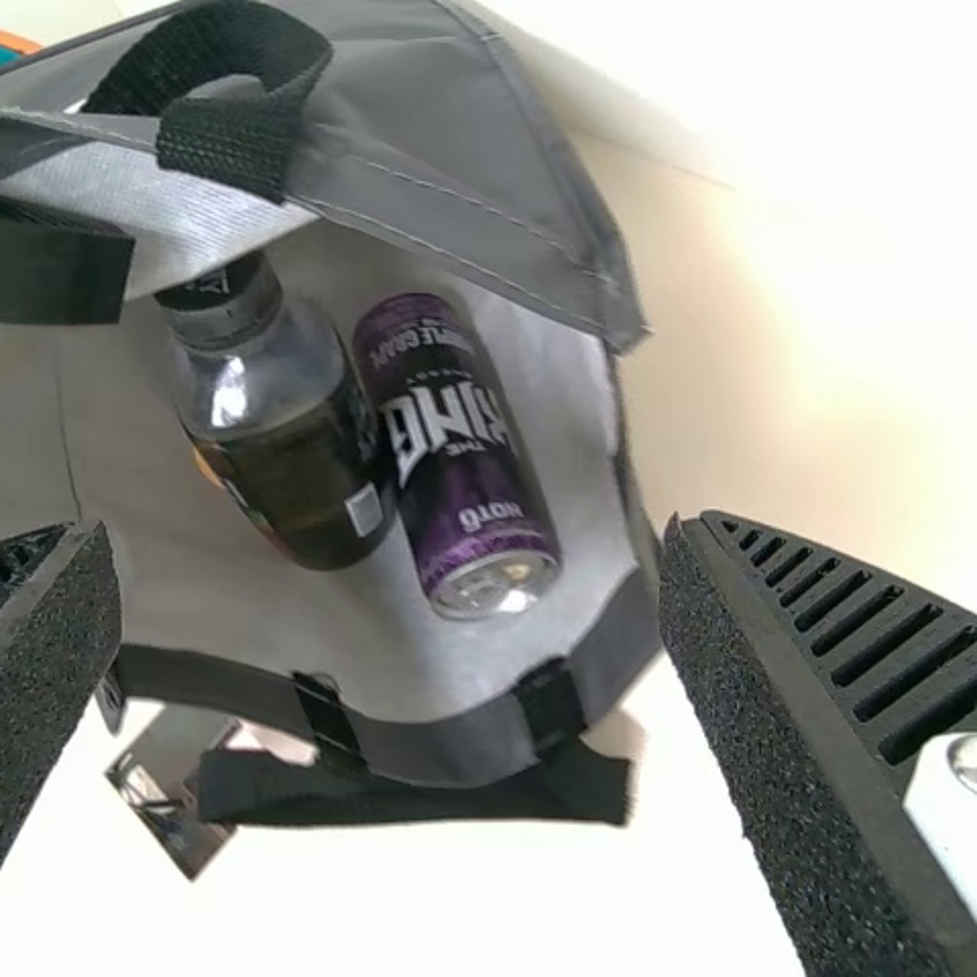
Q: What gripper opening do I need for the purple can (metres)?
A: 0.057
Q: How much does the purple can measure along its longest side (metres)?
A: 0.156
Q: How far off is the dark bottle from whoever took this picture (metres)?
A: 0.287
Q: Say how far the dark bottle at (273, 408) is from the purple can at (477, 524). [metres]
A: 0.090
